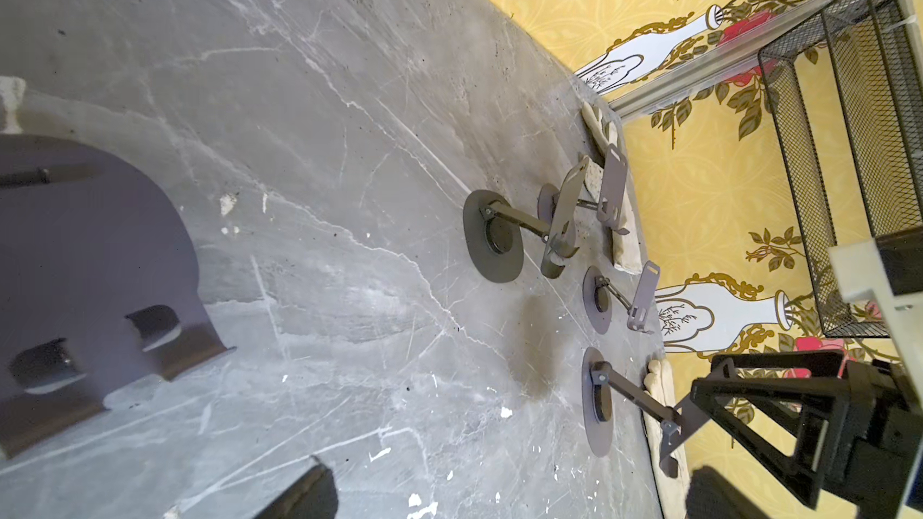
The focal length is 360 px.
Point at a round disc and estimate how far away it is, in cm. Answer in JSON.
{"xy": [498, 267], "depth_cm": 33.4}
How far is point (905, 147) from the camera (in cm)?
48.6
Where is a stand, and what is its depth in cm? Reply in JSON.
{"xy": [599, 287], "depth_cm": 49.2}
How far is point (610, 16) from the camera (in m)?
0.511
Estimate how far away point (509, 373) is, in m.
0.320
